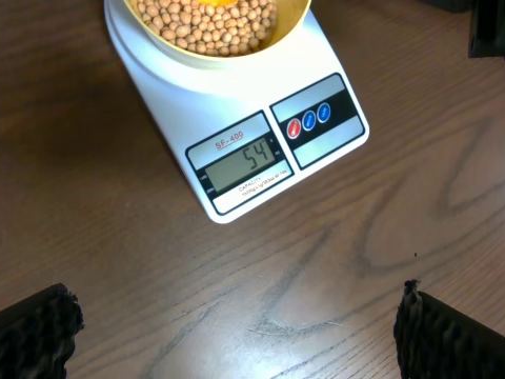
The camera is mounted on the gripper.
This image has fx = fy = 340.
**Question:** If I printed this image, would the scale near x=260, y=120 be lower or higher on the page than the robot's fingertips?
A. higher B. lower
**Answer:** A. higher

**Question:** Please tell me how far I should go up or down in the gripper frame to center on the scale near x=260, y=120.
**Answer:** up 0.006 m

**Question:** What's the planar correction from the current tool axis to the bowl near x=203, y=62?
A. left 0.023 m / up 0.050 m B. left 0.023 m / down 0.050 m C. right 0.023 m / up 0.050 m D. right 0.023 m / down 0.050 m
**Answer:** A. left 0.023 m / up 0.050 m

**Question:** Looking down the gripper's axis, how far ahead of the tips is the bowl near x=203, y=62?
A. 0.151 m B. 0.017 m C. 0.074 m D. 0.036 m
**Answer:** A. 0.151 m

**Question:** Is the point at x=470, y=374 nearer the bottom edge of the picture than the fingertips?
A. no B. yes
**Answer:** B. yes

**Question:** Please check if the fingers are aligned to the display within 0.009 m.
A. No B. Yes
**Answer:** A. No

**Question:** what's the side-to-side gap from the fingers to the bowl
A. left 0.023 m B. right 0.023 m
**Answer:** A. left 0.023 m

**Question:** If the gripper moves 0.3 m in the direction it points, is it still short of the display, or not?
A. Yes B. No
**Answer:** B. No

